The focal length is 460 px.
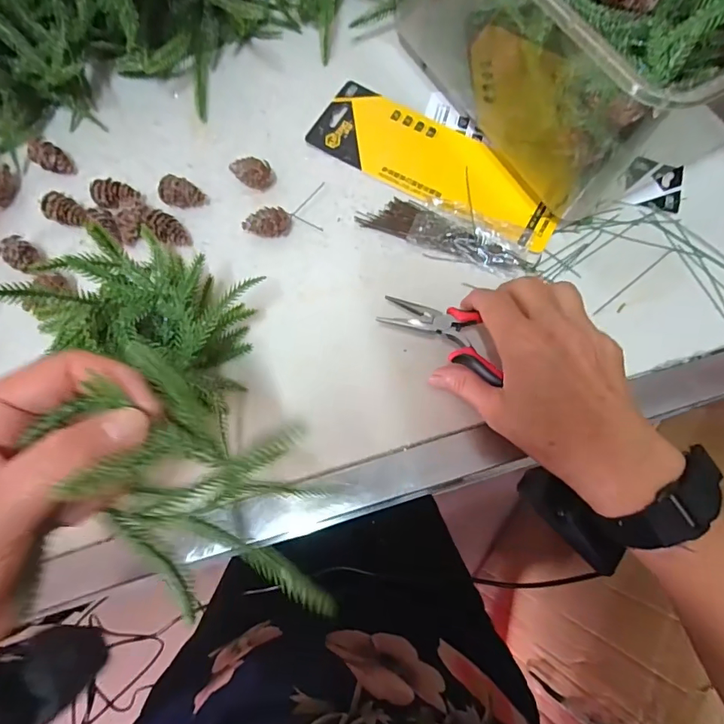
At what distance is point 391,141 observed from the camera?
1.294 ft

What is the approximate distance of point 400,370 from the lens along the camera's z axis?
13.08 inches

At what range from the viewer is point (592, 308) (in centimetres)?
34.6

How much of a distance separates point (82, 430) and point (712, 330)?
40.3 centimetres

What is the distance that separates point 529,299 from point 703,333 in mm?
156

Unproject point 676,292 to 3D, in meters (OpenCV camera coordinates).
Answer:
(0.241, -0.053, 0.350)

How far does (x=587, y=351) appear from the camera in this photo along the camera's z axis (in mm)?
256

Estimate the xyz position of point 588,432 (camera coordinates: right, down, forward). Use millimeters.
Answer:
(119, 37, 240)

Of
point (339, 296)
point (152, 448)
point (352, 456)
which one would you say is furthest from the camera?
point (339, 296)

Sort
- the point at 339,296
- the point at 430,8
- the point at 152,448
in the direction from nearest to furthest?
the point at 152,448, the point at 339,296, the point at 430,8

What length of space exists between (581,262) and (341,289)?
18.9 centimetres

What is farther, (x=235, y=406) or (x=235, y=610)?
(x=235, y=610)

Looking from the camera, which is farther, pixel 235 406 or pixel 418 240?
pixel 418 240

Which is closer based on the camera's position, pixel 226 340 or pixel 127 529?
pixel 127 529

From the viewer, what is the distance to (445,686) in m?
0.327

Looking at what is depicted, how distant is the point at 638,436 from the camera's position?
0.241 m

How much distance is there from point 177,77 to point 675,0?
1.277 ft

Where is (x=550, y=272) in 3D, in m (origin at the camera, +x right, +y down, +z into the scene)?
(0.147, -0.070, 0.355)

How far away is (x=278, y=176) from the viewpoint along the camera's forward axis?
388mm

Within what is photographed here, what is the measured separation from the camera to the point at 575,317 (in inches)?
10.98

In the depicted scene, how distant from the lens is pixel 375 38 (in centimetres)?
43.3

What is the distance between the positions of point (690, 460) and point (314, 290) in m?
0.263

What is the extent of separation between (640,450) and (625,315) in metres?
0.142
